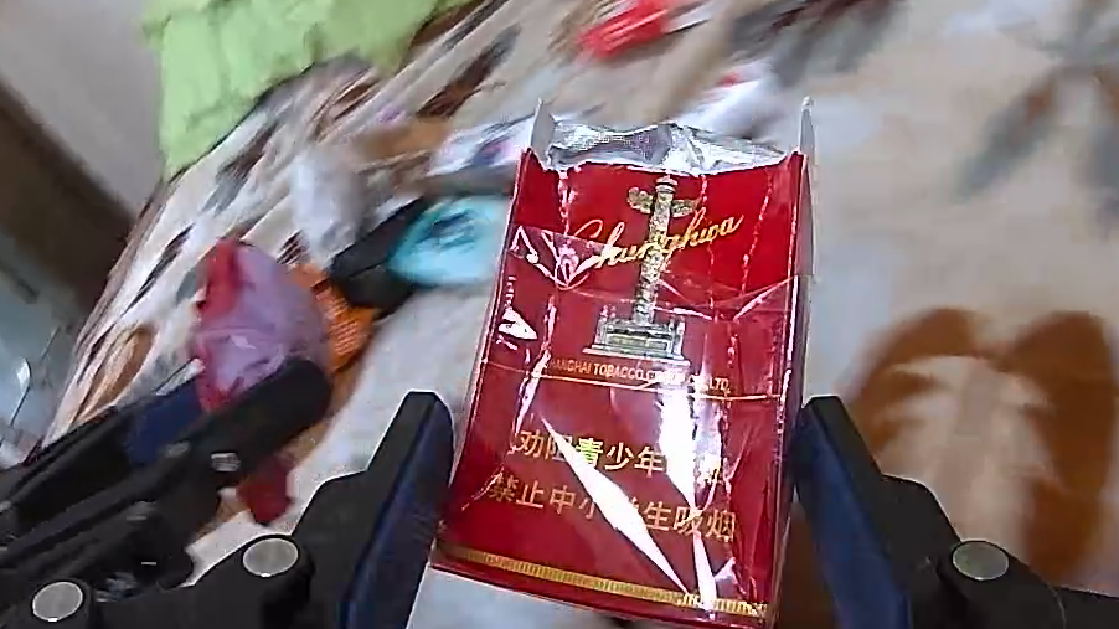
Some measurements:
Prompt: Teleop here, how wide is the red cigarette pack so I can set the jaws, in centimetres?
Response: 4.9

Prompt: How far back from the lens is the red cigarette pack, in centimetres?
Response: 11.1

